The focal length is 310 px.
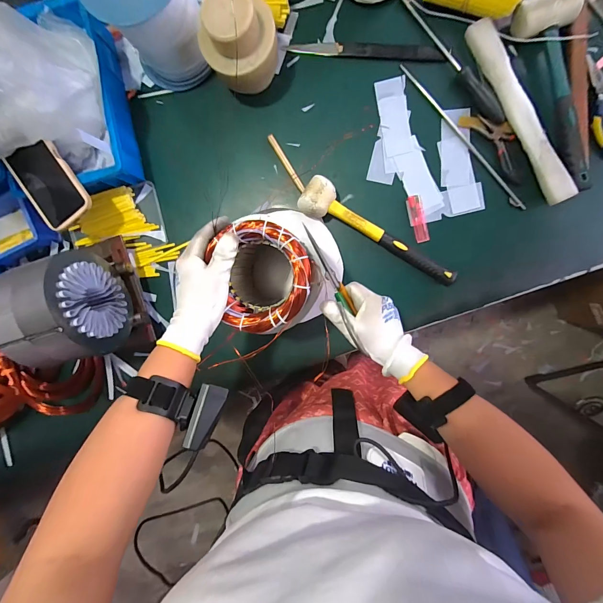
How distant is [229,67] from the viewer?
462 millimetres

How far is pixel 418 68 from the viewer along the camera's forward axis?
510 millimetres

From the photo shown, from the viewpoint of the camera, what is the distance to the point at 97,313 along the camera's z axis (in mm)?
469

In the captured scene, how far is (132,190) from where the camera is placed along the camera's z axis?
1.892 feet

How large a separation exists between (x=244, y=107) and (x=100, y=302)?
0.401 m

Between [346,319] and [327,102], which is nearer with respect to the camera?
[346,319]

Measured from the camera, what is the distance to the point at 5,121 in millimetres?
422

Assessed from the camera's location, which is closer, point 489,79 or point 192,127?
point 489,79

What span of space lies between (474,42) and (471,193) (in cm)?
22.3

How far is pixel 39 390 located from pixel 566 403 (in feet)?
5.421

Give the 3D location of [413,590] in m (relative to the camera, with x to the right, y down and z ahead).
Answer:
(0.064, 0.165, 0.179)

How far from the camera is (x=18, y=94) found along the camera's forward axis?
41.1 cm

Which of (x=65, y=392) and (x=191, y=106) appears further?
(x=65, y=392)

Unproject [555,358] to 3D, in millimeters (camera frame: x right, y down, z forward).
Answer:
(1025, 230, 1263)

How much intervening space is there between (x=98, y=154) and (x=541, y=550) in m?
0.763

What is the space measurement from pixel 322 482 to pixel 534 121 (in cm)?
57.9

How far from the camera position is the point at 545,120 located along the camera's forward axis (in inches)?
18.80

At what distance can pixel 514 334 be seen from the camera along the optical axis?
1.274 meters

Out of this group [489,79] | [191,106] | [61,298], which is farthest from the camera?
[191,106]

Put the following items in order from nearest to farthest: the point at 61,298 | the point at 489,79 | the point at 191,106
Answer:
the point at 61,298
the point at 489,79
the point at 191,106

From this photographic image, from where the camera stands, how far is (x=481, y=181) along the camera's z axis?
513 millimetres

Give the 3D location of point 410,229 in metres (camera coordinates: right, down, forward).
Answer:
(0.185, -0.122, 0.531)

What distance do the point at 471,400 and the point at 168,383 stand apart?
33.2cm
